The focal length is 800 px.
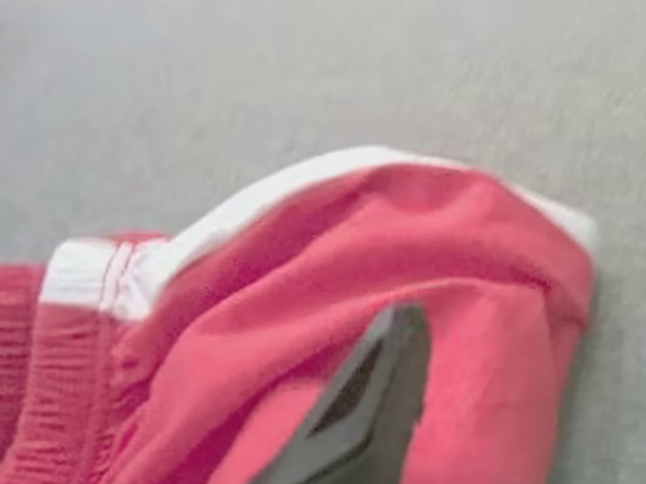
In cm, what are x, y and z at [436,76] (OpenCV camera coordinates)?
(4.3, -6.5, 31.6)

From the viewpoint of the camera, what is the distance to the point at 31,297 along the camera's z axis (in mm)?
229

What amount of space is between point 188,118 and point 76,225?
6.1cm

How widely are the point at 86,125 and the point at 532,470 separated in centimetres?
27.9

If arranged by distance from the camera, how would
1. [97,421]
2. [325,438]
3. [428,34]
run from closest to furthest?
[325,438] < [97,421] < [428,34]

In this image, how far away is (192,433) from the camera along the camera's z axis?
0.17 metres

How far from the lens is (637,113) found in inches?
10.08

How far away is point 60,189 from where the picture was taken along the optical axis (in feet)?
1.13

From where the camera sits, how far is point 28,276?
23.3 centimetres

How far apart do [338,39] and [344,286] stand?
21.5cm

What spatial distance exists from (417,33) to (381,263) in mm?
197

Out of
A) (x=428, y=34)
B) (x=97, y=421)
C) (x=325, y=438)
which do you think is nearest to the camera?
(x=325, y=438)

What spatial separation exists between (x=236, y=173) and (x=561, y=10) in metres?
0.15

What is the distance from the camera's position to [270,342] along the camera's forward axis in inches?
6.65

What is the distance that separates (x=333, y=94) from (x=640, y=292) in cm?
16.5

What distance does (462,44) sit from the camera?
32.9 cm

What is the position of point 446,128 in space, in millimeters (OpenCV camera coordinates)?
(43, -41, 286)

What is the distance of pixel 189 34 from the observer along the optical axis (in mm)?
420

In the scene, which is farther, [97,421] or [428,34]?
[428,34]

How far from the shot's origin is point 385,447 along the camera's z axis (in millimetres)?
89

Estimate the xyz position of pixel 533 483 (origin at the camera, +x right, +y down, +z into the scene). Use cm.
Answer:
(4.1, 4.8, 15.4)
